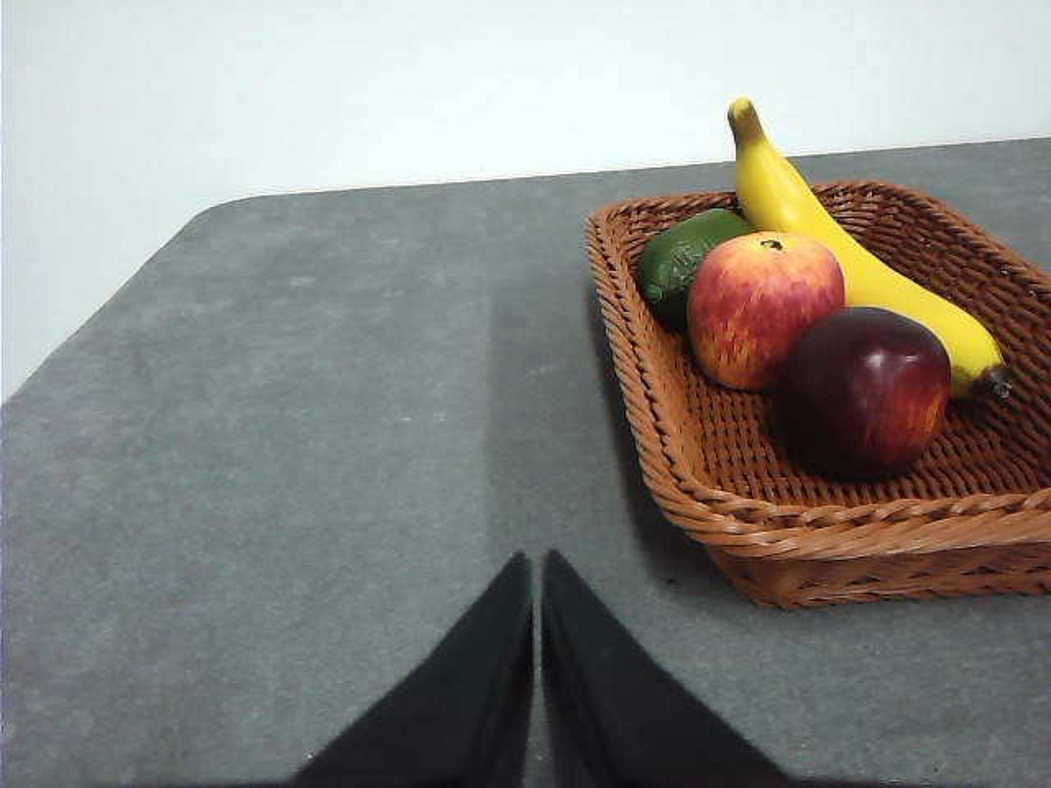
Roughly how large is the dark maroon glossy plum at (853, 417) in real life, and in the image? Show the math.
Real size ≈ 6.7 cm
Edges: (833, 478), (888, 311)
Size in the image = √((888 - 833)² + (478 - 311)²) = 176 px
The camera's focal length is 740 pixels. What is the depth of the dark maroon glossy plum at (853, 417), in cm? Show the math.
Depth = focal length × real size / size in the image = 740 × 6.7 / 176 = 28.2 cm
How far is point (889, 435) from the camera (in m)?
0.270
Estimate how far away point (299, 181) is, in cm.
69.5
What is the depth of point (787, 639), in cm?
24.9
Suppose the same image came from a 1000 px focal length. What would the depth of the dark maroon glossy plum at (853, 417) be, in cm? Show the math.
Depth = focal length × real size / size in the image = 1000 × 6.7 / 176 = 38.1 cm
